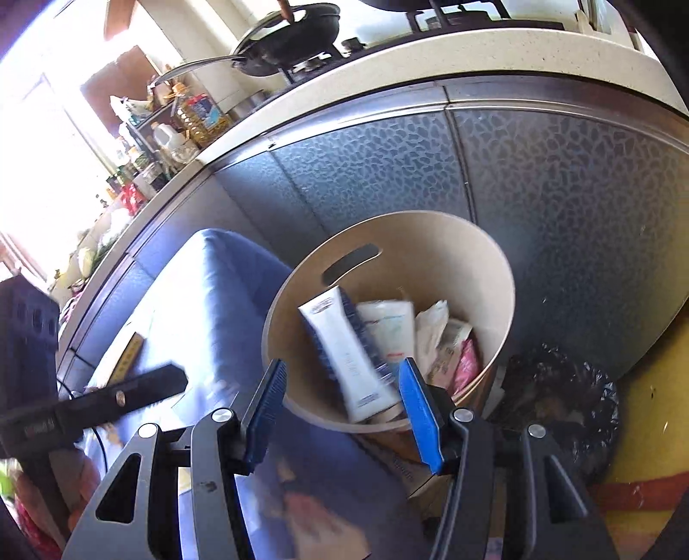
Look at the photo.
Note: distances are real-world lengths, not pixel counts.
Euclidean the spot at (460, 319)–the spot at (491, 160): 7.3 inches
the black bag at (555, 387) or the yellow packet at (127, 357) farther away: The black bag
the spot at (489, 162)/the spot at (566, 311) closer to camera: The spot at (489, 162)
nearer to lens (the spot at (491, 160) / the spot at (450, 428)): The spot at (450, 428)
distance between the black bag at (555, 387) and the spot at (566, 311): 6.8 inches
